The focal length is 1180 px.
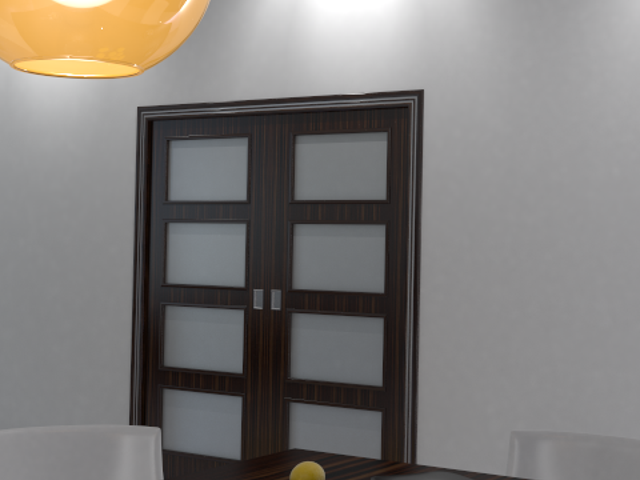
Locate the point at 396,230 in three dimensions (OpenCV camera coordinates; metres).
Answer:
(0.37, -0.05, 5.68)

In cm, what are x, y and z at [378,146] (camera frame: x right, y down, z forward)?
(28, -46, 576)

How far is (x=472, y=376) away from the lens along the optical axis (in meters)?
5.44

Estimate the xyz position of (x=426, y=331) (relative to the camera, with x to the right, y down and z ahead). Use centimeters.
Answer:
(50, 43, 557)

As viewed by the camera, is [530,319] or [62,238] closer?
[530,319]

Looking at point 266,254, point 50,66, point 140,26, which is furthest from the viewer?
point 266,254

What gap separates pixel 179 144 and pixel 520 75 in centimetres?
199

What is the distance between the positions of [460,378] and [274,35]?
199 centimetres

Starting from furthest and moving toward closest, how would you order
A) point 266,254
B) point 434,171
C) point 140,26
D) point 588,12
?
point 266,254 → point 434,171 → point 588,12 → point 140,26

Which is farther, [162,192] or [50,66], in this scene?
[162,192]

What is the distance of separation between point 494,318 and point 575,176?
2.42ft

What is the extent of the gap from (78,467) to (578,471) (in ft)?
4.46

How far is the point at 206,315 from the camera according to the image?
629 cm

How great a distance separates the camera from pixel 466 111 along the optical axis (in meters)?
5.48

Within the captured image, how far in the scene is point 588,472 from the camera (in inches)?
128

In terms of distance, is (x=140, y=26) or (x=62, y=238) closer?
(x=140, y=26)

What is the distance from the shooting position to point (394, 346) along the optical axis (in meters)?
5.68

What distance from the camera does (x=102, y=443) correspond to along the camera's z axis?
3.19 metres

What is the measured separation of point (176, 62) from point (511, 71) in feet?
6.38

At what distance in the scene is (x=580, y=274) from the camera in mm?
5180

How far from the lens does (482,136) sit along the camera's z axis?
17.8ft

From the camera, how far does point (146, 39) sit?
4.82ft

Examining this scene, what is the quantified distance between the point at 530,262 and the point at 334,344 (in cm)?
112
